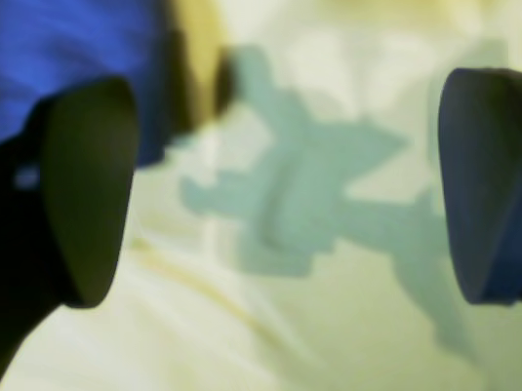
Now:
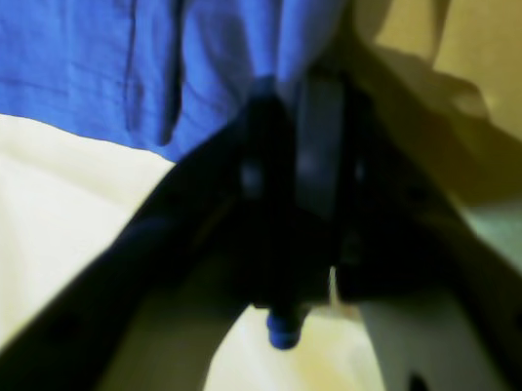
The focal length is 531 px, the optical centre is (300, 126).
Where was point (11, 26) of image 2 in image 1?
out of view
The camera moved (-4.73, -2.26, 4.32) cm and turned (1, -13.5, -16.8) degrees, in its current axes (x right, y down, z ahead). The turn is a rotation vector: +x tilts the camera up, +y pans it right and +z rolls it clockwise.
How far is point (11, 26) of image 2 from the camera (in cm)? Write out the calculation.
Match in image 1: out of view, so can't triangulate
Depth ≈ 20.0 cm
